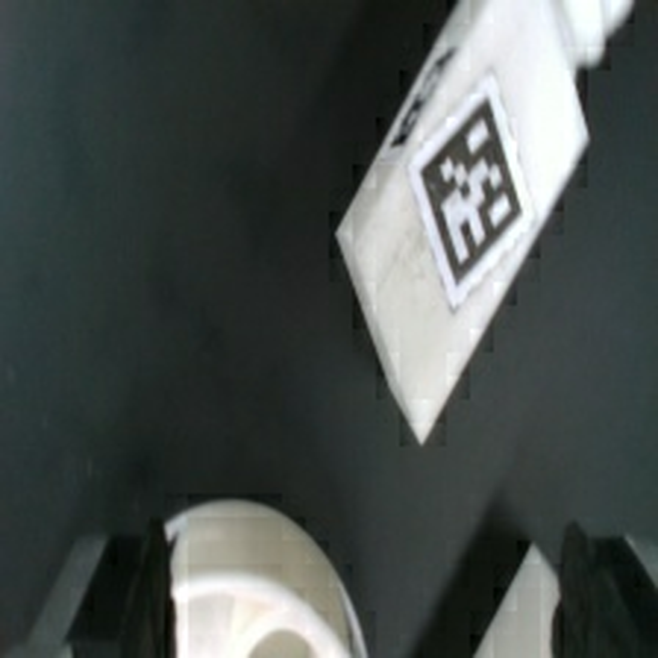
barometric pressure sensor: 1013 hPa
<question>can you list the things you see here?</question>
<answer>white tagged block, rounded pale object, gripper fingers, dark surface</answer>
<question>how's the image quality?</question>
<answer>blurry and low-res, with blocky compression</answer>
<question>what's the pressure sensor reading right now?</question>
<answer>the pressure sensor reads 1013 hPa.</answer>
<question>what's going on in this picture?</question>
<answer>a robot gripper's dark fingertips show at the bottom edge, over a dark surface with a white block carrying a black and white square tag and a rounded pale object.</answer>
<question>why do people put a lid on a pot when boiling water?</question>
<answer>a lid traps heat and steam, so the water boils faster.</answer>
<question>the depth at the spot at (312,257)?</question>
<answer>The spot at (312,257) sits about 15.0cm away.</answer>
